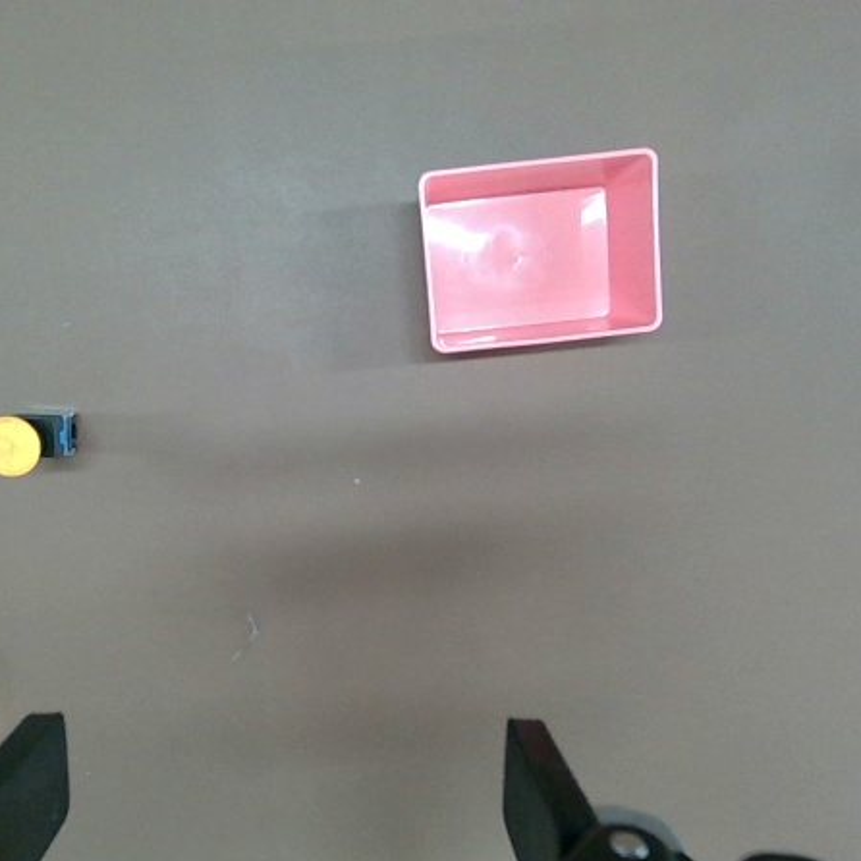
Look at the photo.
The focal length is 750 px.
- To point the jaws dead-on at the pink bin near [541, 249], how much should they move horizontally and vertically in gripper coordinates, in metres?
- The gripper should go 0.153 metres right and 0.168 metres up.
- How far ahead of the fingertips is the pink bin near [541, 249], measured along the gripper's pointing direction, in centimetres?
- It's 37.8 centimetres.
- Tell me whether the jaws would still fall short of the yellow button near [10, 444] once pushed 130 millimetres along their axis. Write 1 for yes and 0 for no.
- 1
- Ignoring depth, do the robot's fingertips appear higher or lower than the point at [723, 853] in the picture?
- In the picture, the robot's fingertips appear higher than the point at [723, 853].
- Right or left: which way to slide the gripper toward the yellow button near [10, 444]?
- Left, as far as I can tell.
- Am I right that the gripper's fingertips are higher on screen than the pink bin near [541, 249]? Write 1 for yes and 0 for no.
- 0.
